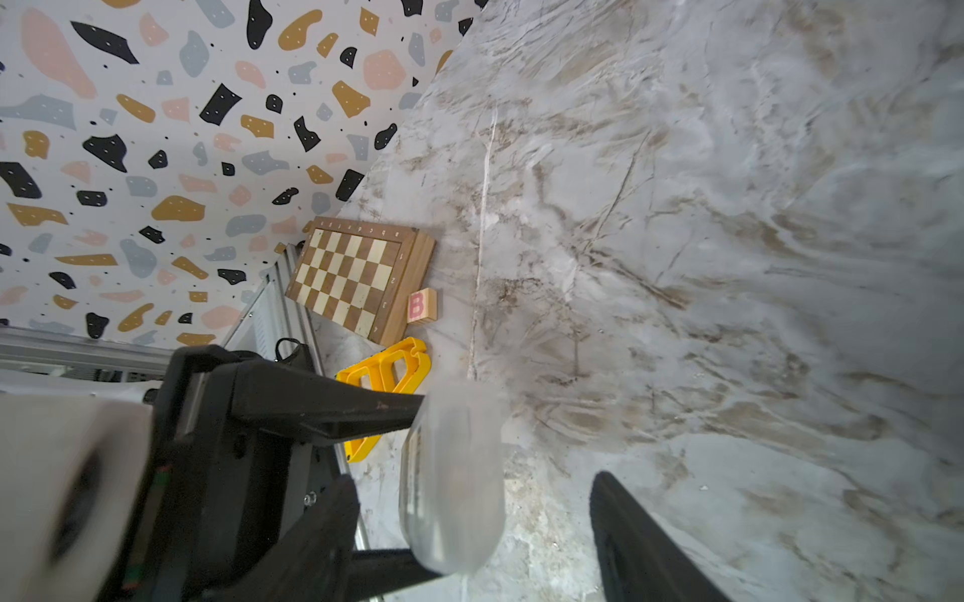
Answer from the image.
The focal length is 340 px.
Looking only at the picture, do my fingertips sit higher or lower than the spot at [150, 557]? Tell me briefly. The fingertips are higher in the picture.
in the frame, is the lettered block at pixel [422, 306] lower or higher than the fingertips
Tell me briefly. The lettered block at pixel [422, 306] is higher in the frame.
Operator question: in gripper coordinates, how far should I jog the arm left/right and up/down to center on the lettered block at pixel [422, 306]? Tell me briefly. The gripper should go 0.057 m left and 0.072 m down.
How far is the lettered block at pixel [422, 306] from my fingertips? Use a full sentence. The gap from the gripper tips to the lettered block at pixel [422, 306] is around 0.258 m.
